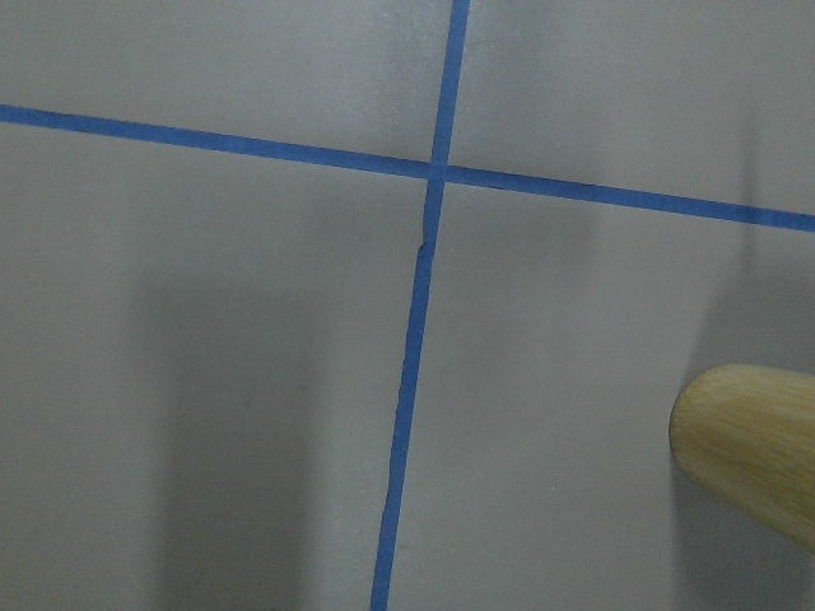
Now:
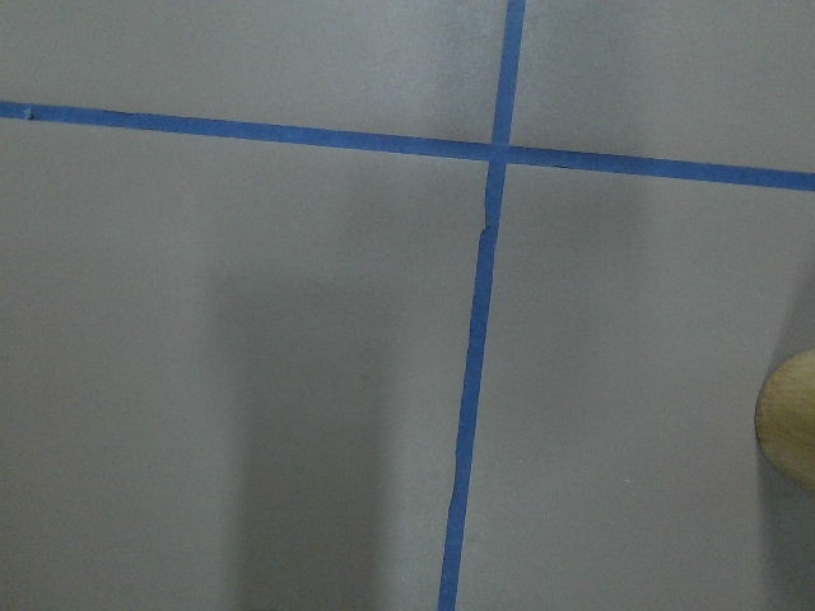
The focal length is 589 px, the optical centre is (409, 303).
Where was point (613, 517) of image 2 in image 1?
[538, 523]
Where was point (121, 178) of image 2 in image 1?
[53, 180]
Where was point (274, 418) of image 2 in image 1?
[208, 427]
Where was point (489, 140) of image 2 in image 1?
[428, 159]
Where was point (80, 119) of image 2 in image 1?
[10, 117]
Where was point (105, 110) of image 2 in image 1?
[37, 109]
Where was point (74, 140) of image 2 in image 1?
[3, 139]
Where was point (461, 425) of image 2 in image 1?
[395, 435]
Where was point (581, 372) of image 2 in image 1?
[511, 384]
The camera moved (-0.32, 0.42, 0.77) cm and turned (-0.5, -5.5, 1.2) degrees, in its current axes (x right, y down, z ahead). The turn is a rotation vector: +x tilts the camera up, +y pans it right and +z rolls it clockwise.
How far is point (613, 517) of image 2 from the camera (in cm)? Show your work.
Same point in image 1: (538, 523)
Lens distortion: small
Corrected for the turn = (538, 523) rotated by (0.5, 5.5, -1.2) degrees = (603, 520)
Disparity in x = 603 - 613 = -10 px
Pixels from centre = 603 - 409 = 194 px
Depth = (focal length * move right - pixels from centre * move ahead) / disparity = (589 * (-0.32) - 194 * 0.77) / (-10) = (-188.48 - 149.38) / (-10) = -337.86 / (-10) = 33.8 cm
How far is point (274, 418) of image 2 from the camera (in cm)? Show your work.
Same point in image 1: (208, 427)
Lens distortion: small
Corrected for the turn = (208, 427) rotated by (0.5, 5.5, -1.2) degrees = (272, 422)
Disparity in y = 422 - 418 = 4 px, too small to triangulate
Estimated depth ≈ 35.1 cm
